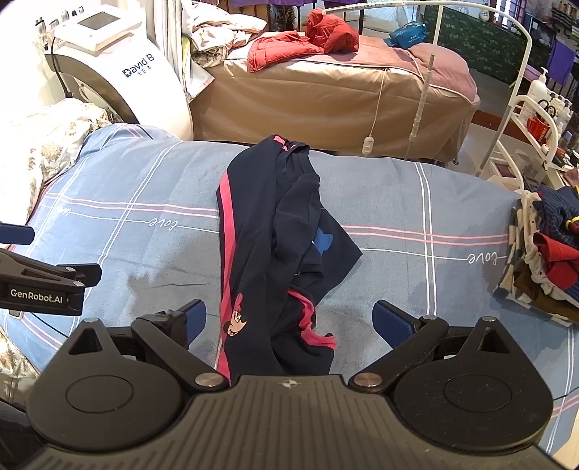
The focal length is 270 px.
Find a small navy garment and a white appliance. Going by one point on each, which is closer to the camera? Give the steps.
Small navy garment: pixel (286, 252), depth ≈ 41.3 cm
White appliance: pixel (97, 48), depth ≈ 55.4 cm
Compare the depths: 41.3 < 55.4
Closer to the camera: small navy garment
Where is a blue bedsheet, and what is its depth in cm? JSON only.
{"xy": [135, 206], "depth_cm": 53.2}
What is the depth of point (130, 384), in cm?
4.8
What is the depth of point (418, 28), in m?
0.98
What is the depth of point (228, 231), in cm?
48.8
